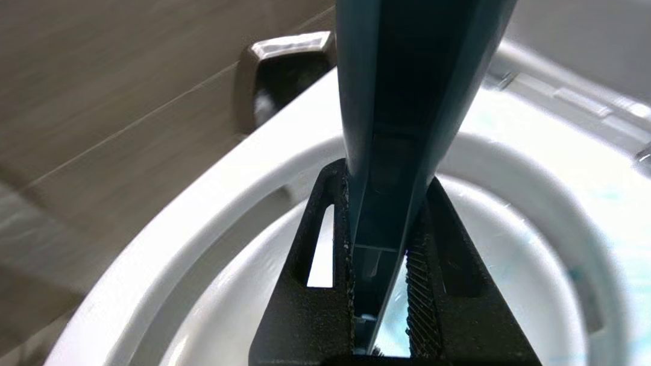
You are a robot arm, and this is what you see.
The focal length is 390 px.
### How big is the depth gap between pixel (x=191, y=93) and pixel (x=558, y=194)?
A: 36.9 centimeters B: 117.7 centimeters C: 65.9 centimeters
A

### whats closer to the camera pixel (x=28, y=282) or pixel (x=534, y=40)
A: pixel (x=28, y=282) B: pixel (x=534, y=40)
B

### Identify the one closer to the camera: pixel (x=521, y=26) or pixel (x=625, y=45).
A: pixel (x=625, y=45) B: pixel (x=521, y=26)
A

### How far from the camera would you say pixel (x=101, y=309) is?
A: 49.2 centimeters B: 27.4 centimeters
B

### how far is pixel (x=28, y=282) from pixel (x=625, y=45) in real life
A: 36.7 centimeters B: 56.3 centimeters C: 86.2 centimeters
C

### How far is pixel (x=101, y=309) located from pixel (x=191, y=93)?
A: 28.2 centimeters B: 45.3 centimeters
B

